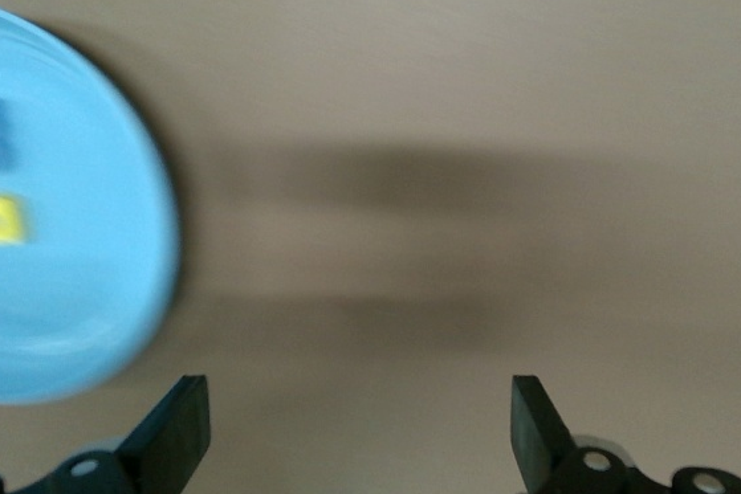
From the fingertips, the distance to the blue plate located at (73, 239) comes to 18.1 centimetres.
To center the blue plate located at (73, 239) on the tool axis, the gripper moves 15.1 centimetres to the left and 3.1 centimetres up.
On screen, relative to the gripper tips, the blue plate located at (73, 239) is higher.
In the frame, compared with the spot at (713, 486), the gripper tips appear higher.
